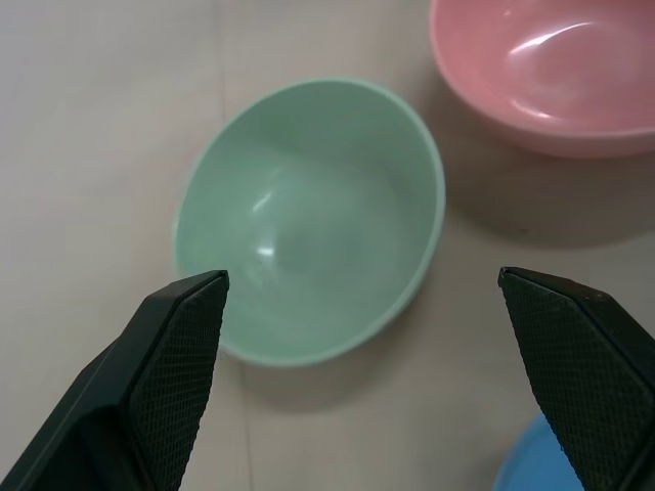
> Check whether the camera can see a green bowl. Yes or no?
yes
